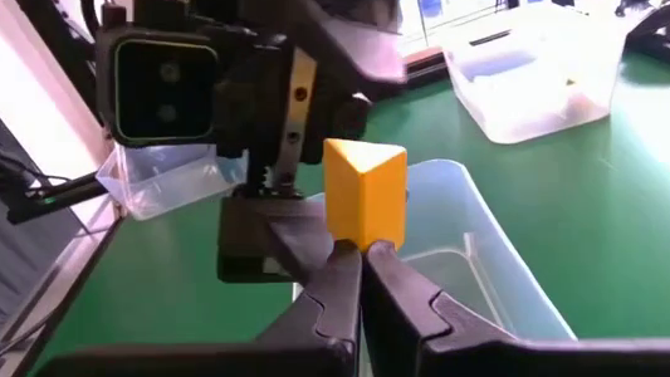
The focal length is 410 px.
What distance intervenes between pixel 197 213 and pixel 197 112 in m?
0.382

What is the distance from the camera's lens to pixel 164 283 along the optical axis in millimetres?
430

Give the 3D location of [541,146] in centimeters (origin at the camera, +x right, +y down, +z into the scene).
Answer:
(20.8, -4.3, 41.8)

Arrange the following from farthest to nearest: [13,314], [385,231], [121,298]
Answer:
[13,314] → [121,298] → [385,231]

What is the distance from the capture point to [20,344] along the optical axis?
399mm

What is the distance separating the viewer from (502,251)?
23.0cm

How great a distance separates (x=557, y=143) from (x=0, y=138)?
8.815ft

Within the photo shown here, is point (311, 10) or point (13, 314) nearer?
point (311, 10)

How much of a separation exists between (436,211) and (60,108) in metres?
3.209

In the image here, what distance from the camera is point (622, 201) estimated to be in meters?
0.327

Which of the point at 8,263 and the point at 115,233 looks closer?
the point at 115,233

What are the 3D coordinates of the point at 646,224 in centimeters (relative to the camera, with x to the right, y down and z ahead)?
(22.8, 2.6, 30.3)

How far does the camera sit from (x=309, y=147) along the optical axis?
18.8 cm

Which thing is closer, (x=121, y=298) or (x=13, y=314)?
(x=121, y=298)

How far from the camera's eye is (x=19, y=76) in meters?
2.498

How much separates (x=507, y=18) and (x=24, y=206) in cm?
83.7

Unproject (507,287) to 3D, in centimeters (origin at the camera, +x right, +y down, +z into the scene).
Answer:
(10.2, 5.8, 24.5)

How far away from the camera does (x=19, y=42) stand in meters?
2.600

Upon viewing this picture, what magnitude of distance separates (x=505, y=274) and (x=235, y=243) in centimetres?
15.8

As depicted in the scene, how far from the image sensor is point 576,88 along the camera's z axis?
0.402 m

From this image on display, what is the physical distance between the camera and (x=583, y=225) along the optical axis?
0.320 metres

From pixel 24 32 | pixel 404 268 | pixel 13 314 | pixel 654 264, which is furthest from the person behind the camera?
pixel 24 32

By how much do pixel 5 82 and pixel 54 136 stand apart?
0.400 metres
